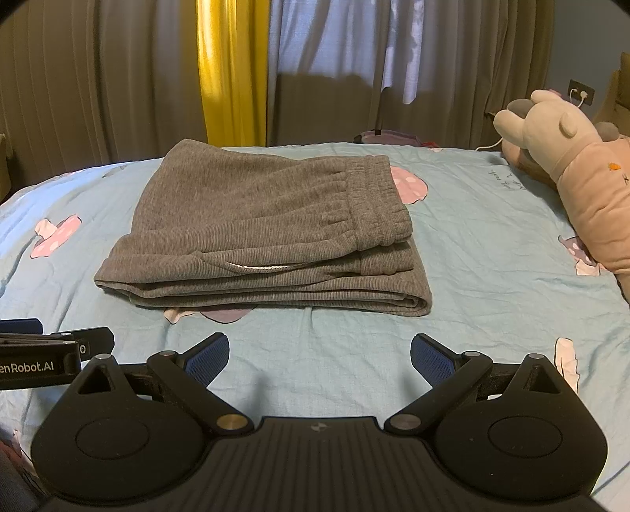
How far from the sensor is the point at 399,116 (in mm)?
1155

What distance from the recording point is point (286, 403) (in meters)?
0.192

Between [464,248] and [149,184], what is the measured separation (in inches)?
15.00

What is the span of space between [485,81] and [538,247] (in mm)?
1216

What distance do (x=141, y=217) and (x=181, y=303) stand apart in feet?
0.352

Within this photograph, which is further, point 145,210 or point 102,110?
point 102,110

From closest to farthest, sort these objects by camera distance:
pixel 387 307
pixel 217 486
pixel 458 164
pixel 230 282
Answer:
pixel 217 486 → pixel 230 282 → pixel 387 307 → pixel 458 164

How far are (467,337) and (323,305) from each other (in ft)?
0.436

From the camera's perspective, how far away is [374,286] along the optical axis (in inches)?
9.36

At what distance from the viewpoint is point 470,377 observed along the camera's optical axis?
0.238 feet

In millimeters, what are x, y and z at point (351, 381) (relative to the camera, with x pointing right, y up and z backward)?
(24, -85, -204)

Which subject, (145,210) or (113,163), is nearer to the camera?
(145,210)

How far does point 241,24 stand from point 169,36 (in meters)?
0.311

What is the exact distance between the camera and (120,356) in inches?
8.07

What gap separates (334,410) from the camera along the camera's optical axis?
7.39 inches

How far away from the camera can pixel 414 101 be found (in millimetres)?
1117

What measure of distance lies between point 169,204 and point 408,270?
0.259 meters

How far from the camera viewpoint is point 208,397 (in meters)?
0.065

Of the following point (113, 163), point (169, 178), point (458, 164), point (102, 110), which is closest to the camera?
point (169, 178)

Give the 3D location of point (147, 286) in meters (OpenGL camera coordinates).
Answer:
(-0.153, -0.017, -0.229)

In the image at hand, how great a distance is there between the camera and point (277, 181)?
12.39 inches

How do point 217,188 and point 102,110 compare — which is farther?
point 102,110

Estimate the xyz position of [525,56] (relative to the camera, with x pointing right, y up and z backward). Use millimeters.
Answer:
(1049, 1068, -906)
